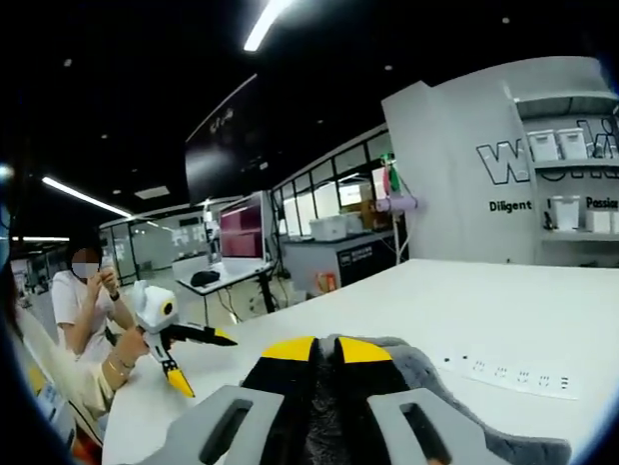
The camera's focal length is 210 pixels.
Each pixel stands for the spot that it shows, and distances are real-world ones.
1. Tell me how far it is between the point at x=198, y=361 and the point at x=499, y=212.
distance from the point at x=198, y=361 to the point at x=499, y=212 is roughly 2665 millimeters
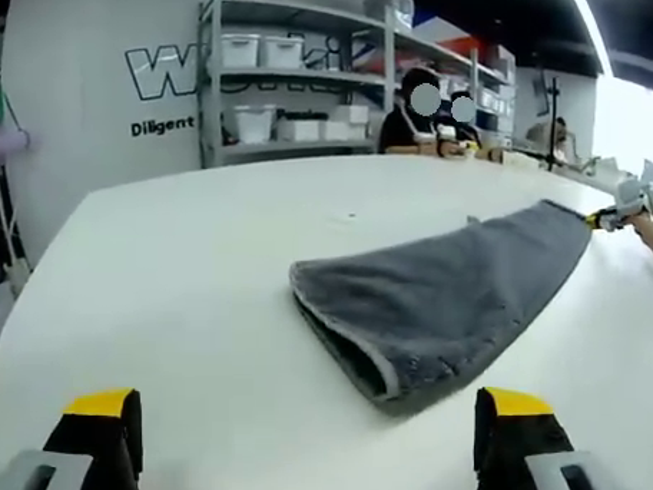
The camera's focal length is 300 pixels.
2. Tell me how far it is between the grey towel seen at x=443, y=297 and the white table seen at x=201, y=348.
distance from the grey towel seen at x=443, y=297 to the white table seen at x=201, y=348 is roughly 201 millimeters
